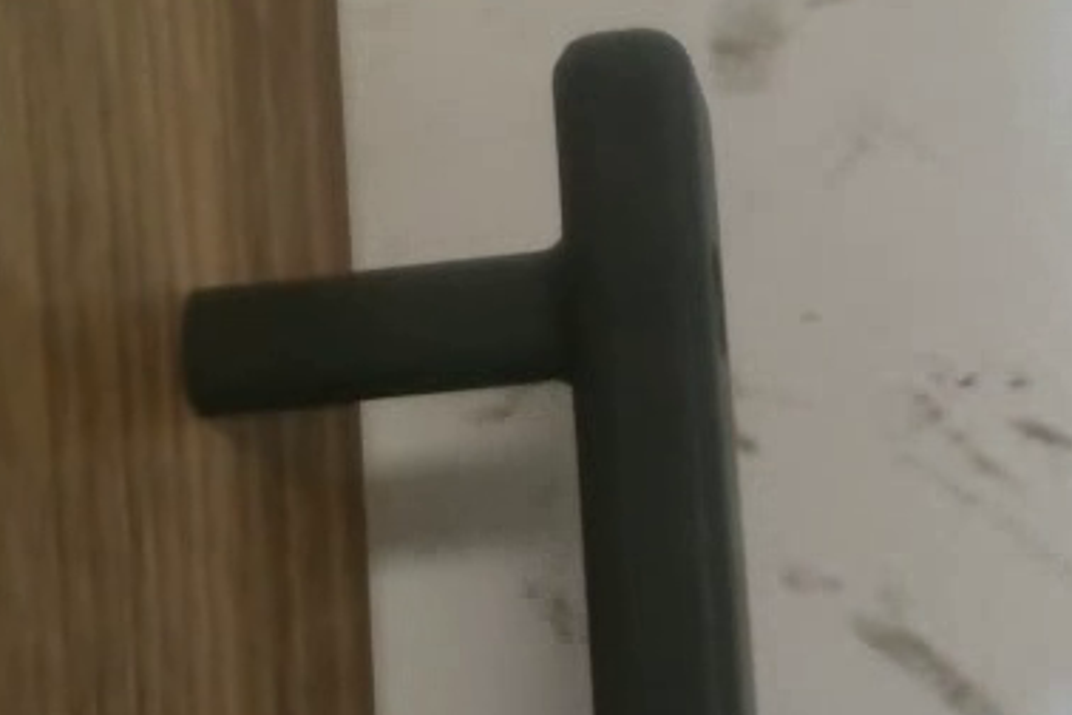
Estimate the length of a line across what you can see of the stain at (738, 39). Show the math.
Real size ≈ 1.1 cm
Endpoints: (710, 39), (786, 39)
Apparent size = 786 - 710 = 76 px
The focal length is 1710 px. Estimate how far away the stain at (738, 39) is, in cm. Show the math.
Distance from the camera = focal length * real size / apparent size = 1710 * 1.1 / 76 = 24.8 cm
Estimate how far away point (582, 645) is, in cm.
23.6
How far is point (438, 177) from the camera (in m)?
0.247
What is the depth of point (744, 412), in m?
0.236
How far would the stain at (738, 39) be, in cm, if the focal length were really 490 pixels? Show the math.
Distance from the camera = focal length * real size / apparent size = 490 * 1.1 / 76 = 7.1 cm
